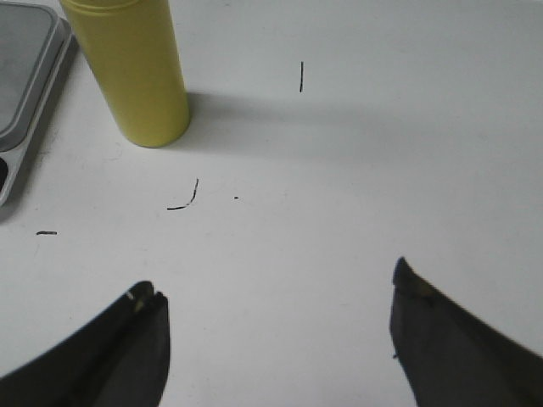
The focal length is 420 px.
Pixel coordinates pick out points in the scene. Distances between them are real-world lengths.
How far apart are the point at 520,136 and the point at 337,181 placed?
181 mm

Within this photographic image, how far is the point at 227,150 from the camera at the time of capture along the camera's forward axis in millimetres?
367

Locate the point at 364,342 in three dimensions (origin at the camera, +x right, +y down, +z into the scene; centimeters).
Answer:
(6.8, 10.7, 30.2)

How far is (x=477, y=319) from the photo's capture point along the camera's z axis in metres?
0.088

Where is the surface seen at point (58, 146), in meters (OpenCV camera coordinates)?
(-0.179, -0.040, 0.358)

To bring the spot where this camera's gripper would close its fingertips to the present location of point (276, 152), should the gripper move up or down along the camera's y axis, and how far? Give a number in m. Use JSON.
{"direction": "up", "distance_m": 0.069}

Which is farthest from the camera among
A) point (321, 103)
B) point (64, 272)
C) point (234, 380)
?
point (321, 103)

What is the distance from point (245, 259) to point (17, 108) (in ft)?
0.701

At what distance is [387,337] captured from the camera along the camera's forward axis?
0.304 meters

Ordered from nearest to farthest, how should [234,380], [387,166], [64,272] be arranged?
1. [234,380]
2. [64,272]
3. [387,166]

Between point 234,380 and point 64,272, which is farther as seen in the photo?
point 64,272

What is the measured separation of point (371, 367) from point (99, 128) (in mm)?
293

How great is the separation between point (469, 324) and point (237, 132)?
31.0 cm

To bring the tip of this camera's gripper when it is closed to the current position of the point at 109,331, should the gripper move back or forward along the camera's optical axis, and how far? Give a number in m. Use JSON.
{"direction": "back", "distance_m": 0.031}

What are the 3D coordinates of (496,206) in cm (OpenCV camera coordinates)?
(19.2, 1.1, 35.5)

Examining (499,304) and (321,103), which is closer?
(499,304)

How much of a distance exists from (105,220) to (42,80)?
133mm

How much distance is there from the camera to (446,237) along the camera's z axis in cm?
34.0

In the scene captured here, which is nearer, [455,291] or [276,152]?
[455,291]

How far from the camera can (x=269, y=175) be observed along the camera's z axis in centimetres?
35.9

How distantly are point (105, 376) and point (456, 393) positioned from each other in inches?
2.61

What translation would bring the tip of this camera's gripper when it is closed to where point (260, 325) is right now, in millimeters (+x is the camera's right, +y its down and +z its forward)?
(-9, 63, 187)

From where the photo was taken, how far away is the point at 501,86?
41.6cm

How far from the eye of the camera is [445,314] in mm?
88

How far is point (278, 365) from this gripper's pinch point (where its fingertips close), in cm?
19.6

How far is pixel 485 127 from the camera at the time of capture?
392 millimetres

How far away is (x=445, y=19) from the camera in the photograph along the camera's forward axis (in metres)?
0.453
